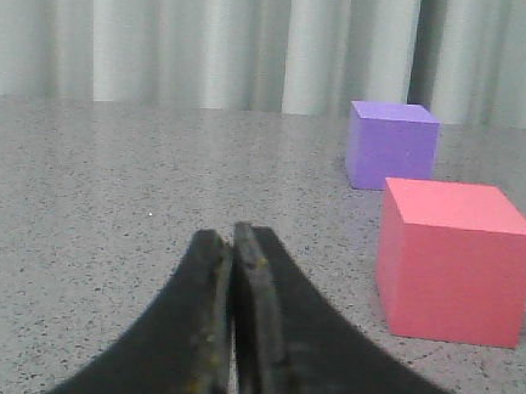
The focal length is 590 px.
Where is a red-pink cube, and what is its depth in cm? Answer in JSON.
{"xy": [457, 247], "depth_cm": 27.9}
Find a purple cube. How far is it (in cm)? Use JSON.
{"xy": [392, 135], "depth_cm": 47.0}
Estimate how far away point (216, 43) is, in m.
0.703
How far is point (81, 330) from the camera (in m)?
0.286
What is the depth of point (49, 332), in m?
0.283
